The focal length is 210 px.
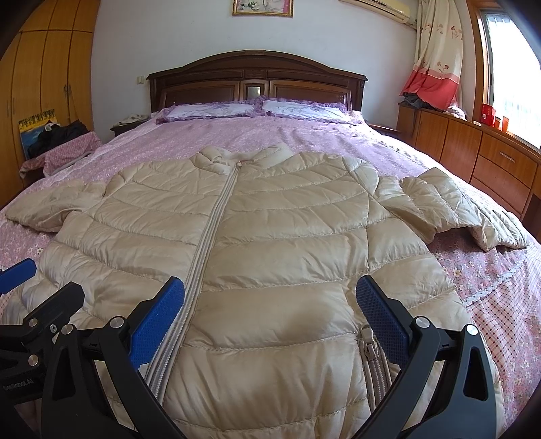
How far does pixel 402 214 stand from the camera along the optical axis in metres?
0.199

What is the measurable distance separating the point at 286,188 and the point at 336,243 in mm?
112

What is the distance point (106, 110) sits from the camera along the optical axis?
1.549 metres

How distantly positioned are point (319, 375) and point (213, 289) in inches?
3.68

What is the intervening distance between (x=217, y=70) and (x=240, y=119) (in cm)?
96.8

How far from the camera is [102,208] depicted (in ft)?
0.697

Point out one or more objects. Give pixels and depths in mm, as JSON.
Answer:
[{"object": "main zipper", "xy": [203, 243], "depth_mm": 184}]

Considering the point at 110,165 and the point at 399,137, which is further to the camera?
the point at 399,137

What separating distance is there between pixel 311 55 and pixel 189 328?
2.135 meters

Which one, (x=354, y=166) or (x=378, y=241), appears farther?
(x=354, y=166)

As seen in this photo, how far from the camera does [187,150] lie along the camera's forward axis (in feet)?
1.671

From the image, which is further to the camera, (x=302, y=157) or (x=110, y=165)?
(x=110, y=165)

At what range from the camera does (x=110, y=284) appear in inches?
4.99

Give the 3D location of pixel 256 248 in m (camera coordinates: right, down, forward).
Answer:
(-0.010, 0.022, 0.171)

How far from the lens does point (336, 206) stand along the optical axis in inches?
8.70

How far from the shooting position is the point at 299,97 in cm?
160.5

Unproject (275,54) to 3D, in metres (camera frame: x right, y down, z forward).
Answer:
(0.059, -1.484, 1.429)

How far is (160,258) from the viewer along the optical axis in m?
0.156
